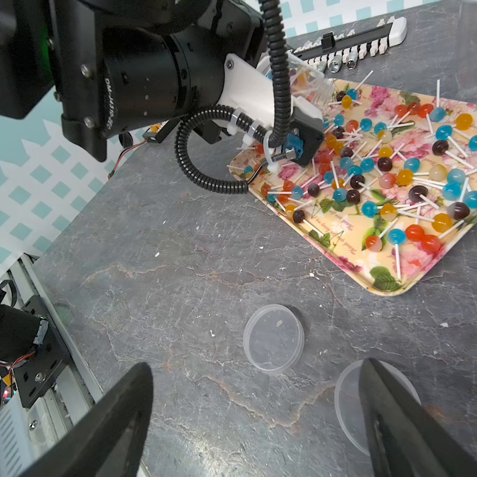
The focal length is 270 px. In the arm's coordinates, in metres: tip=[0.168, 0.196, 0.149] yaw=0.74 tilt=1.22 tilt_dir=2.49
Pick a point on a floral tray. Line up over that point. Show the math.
Floral tray: pixel (383, 277)
Spot straight below the gripper: (339, 433)
Gap right in the image ~ 0.060 m
Gap up in the image ~ 0.101 m
Image right, in the arm's axes = (cos(yaw), sin(yaw)) = (cos(0.74), sin(0.74)) = (0.738, 0.674)
Image up, in the arm's axes = (-sin(yaw), cos(yaw)) = (-0.674, 0.738)
Move = gap right * image right + gap up * image up = 0.060 * (0.738, 0.674) + 0.101 * (-0.674, 0.738) = (-0.024, 0.115) m
Target = tip + move = (0.168, 0.196) + (-0.024, 0.115) = (0.144, 0.311) m
Length of the move = sqrt((-0.024)**2 + 0.115**2) = 0.117 m
Lined up already (within 0.02 m)? 0.117 >= 0.02, so no
